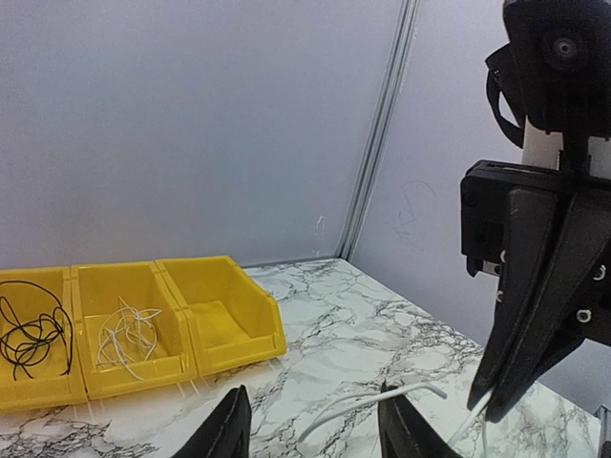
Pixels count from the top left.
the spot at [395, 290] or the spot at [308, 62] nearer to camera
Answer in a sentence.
That's the spot at [308, 62].
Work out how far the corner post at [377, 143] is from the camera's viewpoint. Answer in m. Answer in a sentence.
I'd estimate 0.765 m.
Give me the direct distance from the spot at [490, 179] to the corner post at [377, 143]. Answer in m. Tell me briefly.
Close to 0.683 m.
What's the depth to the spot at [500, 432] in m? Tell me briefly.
0.327 m or so.
